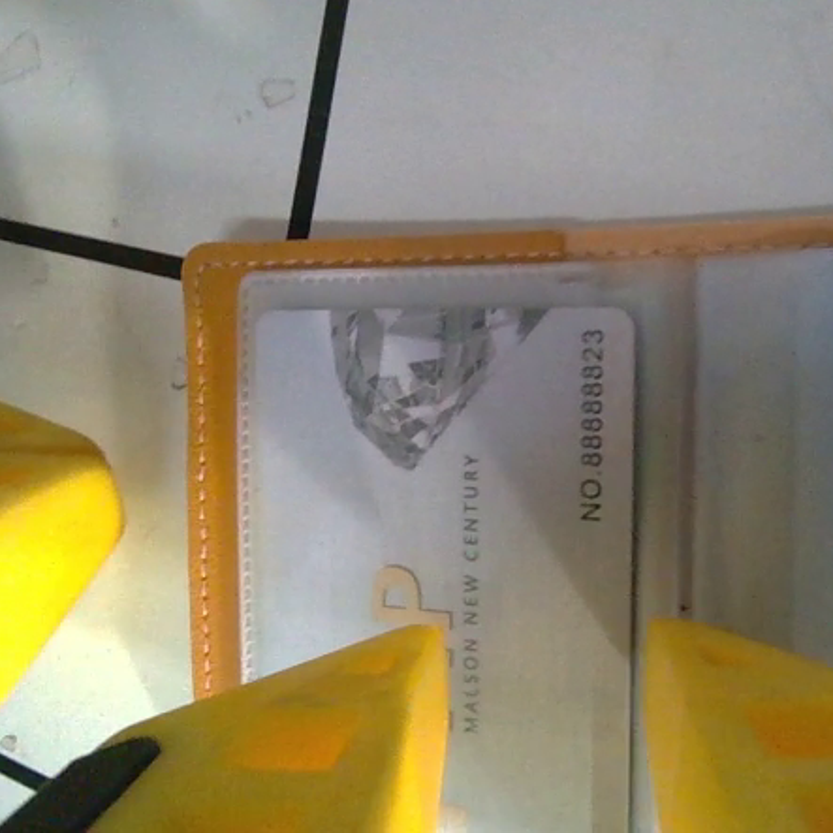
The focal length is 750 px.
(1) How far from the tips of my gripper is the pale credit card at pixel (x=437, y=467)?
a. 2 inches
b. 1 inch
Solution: b. 1 inch
